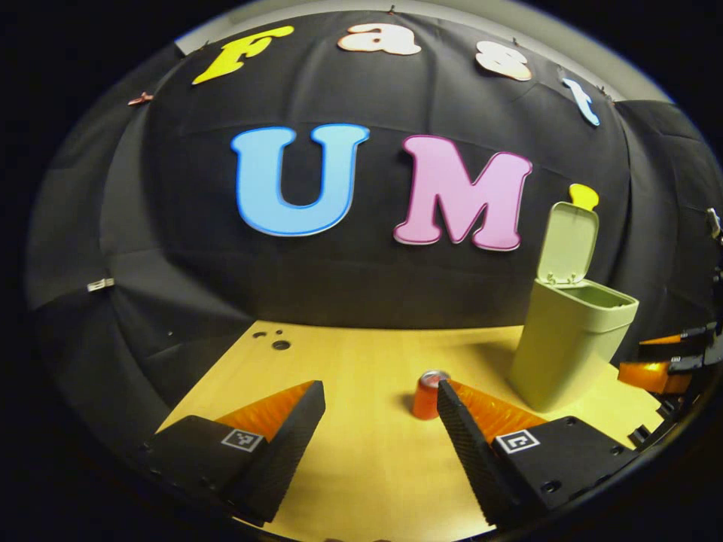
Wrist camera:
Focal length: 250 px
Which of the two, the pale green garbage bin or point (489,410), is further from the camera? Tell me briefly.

I'd go with the pale green garbage bin.

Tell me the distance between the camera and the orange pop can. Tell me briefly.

It's roughly 33.2 cm from the lens.

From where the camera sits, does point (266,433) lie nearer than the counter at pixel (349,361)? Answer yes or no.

Yes

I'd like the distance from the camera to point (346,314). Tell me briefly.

Roughly 69.3 cm.

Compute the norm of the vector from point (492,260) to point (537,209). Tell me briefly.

Just about 21.8 cm.

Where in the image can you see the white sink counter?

I don't see any white sink counter in this image.

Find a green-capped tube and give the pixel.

This image doesn't seem to have a green-capped tube in it.

